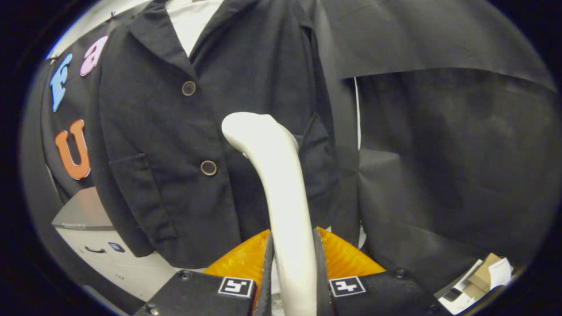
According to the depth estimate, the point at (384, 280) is six centimetres from the camera.
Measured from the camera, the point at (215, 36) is twenty centimetres away.
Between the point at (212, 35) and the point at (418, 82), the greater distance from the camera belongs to the point at (418, 82).
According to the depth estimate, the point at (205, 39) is twenty centimetres from the camera.
